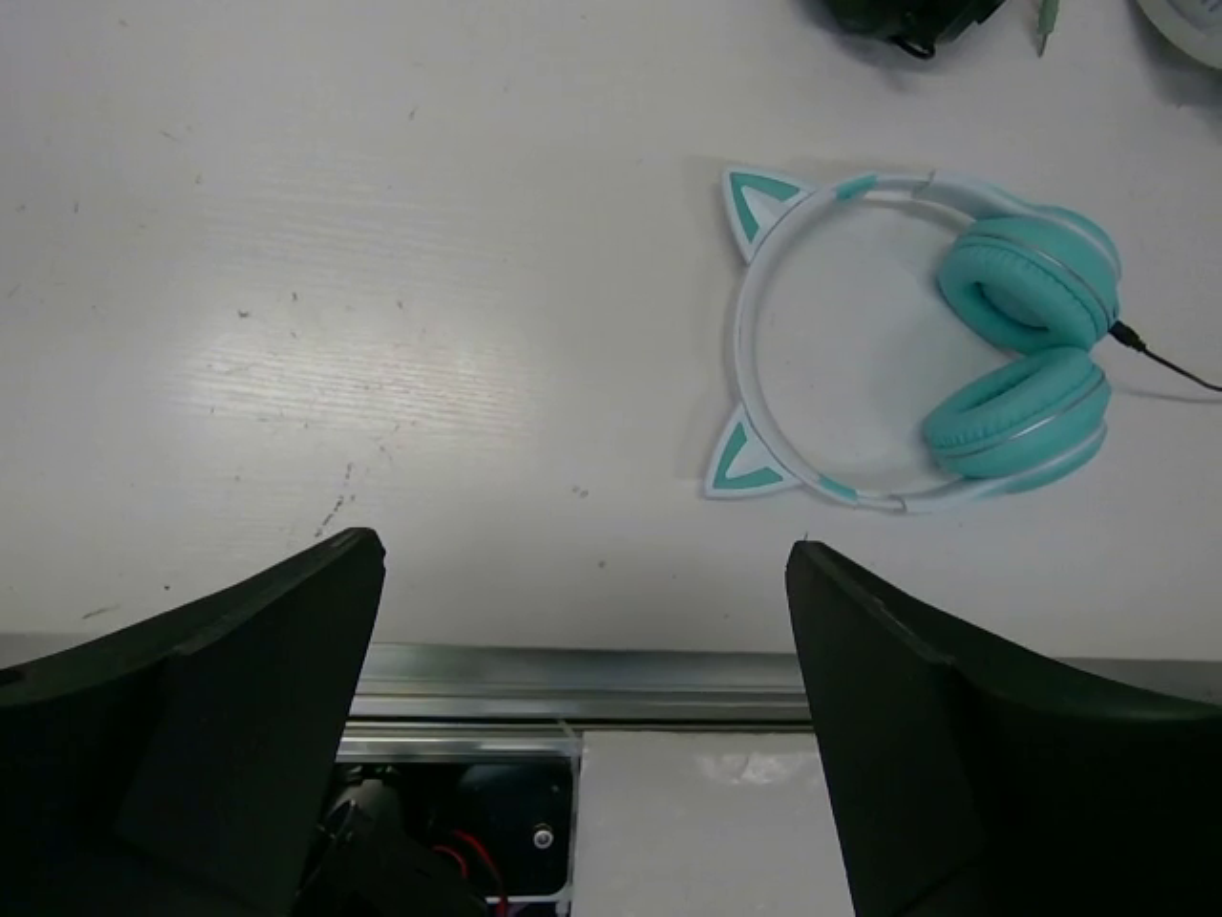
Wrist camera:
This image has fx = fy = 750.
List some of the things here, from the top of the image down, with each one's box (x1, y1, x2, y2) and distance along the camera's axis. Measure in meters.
1. teal cat ear headphones: [733, 172, 1222, 512]; 0.360 m
2. black audio cable: [1109, 321, 1222, 394]; 0.434 m

